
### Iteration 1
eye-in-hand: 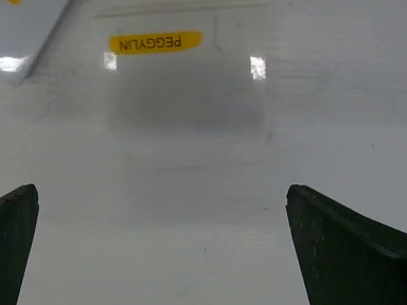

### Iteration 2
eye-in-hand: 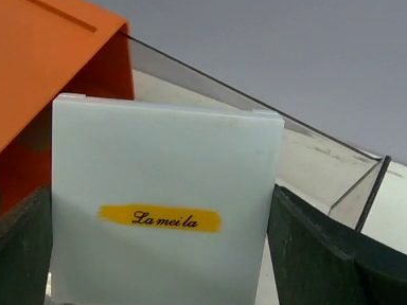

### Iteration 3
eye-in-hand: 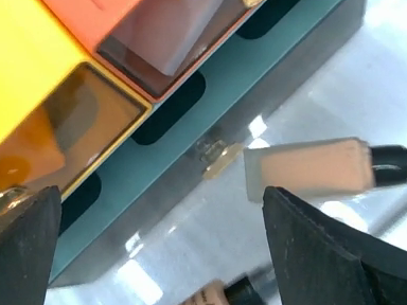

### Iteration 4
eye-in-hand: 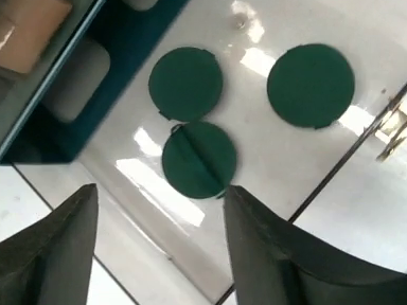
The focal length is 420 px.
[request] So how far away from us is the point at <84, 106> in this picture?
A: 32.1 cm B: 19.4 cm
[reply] A: 32.1 cm
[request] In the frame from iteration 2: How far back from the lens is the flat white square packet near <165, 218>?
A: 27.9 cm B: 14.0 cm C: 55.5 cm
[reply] B: 14.0 cm
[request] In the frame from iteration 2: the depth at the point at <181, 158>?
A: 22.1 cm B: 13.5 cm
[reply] B: 13.5 cm
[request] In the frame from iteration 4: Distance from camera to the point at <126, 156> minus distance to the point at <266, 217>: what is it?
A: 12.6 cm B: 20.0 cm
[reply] B: 20.0 cm
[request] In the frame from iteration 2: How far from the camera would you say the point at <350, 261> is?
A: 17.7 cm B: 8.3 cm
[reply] B: 8.3 cm
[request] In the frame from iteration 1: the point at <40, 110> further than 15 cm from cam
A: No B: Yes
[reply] B: Yes
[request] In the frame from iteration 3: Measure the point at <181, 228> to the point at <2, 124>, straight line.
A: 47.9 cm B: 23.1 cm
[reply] B: 23.1 cm
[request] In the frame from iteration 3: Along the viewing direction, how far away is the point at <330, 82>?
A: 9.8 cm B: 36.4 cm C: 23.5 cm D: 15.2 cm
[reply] B: 36.4 cm
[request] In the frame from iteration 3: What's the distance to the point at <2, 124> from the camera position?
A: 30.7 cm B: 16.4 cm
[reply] B: 16.4 cm
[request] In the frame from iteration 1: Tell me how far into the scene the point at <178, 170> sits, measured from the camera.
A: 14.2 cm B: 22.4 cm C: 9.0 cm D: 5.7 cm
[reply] B: 22.4 cm
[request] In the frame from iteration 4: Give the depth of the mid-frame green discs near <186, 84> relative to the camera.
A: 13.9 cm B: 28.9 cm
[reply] B: 28.9 cm
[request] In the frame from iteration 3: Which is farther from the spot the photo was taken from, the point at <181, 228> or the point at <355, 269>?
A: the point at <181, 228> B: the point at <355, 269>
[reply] A: the point at <181, 228>
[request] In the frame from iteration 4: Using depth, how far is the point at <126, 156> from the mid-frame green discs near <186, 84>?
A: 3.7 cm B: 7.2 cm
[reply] B: 7.2 cm
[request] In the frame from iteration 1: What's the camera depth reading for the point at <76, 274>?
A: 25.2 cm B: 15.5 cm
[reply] A: 25.2 cm
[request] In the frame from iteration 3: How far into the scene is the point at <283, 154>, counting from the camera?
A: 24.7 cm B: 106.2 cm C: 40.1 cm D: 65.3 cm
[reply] A: 24.7 cm
